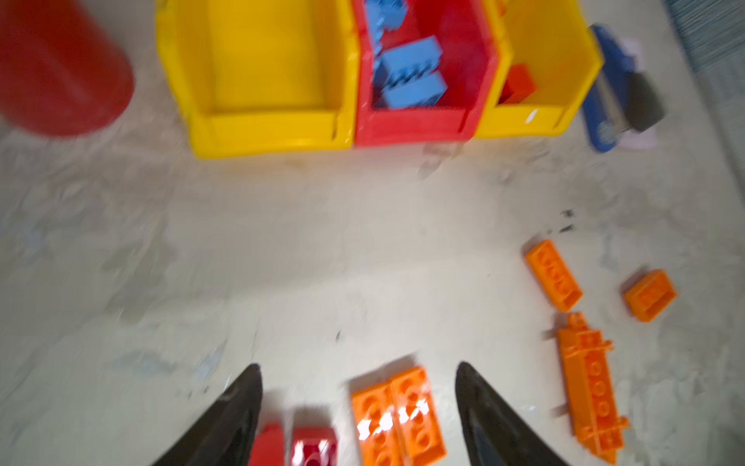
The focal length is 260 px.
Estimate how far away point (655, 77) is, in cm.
40.5
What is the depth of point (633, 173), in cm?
34.8
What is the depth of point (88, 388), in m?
0.17
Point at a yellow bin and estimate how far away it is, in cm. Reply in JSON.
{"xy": [260, 60], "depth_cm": 24.4}
